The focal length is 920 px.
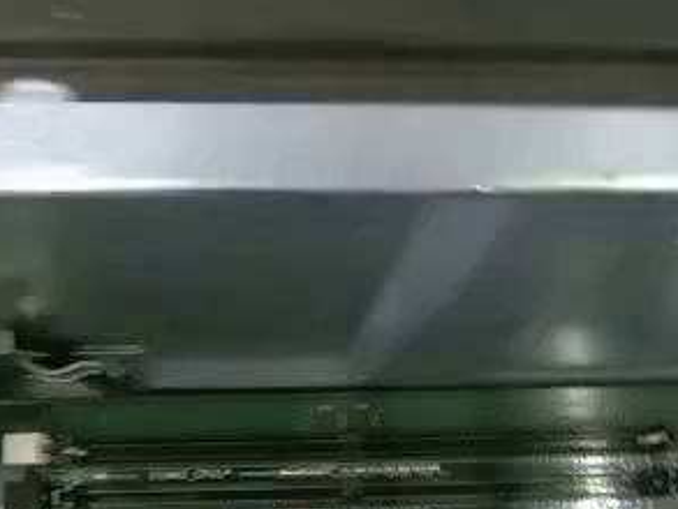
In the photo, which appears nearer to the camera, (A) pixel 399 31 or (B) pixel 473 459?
(A) pixel 399 31

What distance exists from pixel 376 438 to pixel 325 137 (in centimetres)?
15.2

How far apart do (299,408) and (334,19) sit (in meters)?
0.15

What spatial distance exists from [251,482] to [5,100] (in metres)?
0.15

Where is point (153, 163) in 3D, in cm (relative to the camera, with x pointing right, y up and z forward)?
(-1.3, 0.6, 6.6)

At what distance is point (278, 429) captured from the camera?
20.9 cm

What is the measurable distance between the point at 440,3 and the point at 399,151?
1.1 centimetres

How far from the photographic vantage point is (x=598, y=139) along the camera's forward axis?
0.229ft

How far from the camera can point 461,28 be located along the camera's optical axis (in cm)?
7.0

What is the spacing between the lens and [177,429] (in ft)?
0.68

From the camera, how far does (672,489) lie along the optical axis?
0.21m

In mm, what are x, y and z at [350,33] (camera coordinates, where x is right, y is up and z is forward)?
(1, 16, 69)

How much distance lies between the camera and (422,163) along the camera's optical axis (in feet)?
0.22

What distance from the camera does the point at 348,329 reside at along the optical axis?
16.4 cm

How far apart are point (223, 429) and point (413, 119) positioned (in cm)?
15.2

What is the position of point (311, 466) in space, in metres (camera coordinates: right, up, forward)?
(-0.006, -0.049, 0.207)

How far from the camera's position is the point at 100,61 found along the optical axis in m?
0.07

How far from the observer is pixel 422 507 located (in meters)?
0.21

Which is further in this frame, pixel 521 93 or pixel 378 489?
pixel 378 489

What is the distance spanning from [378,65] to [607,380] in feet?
0.53
